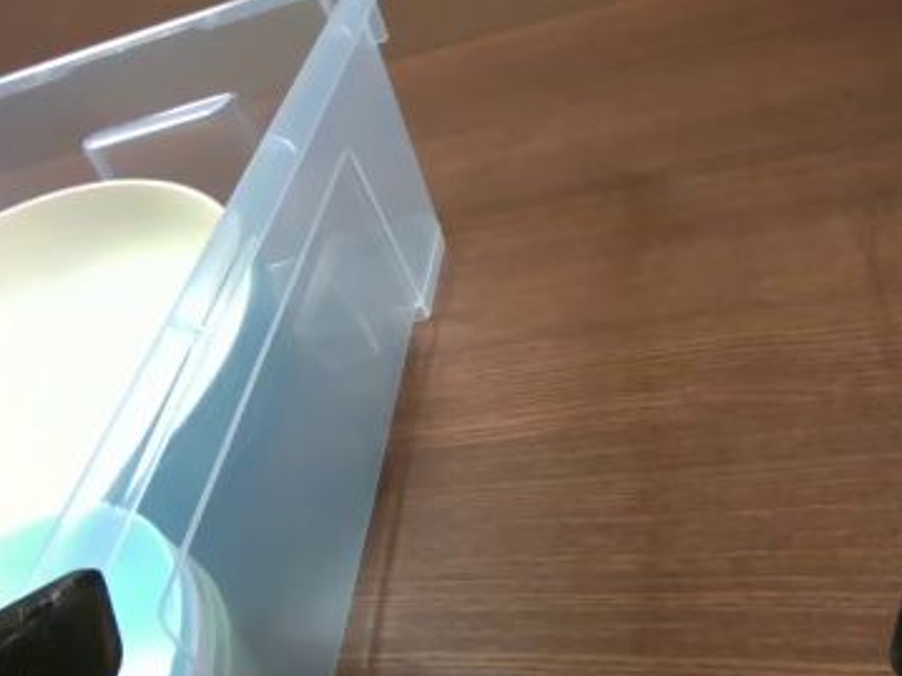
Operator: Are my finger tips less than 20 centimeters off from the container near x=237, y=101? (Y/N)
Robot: N.
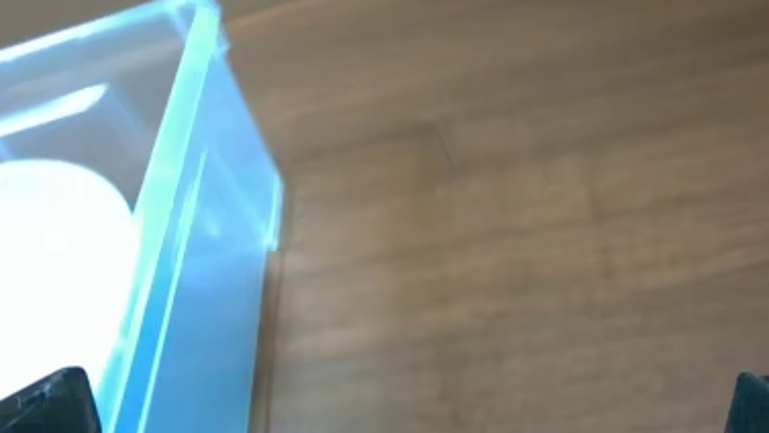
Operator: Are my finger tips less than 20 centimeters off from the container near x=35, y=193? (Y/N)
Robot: N.
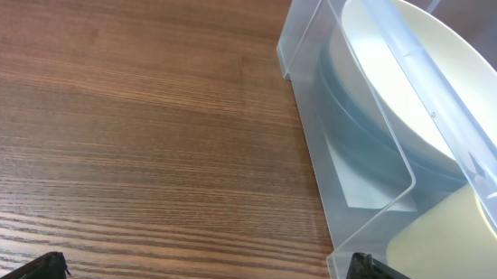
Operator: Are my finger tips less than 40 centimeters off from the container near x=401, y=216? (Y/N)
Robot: Y.
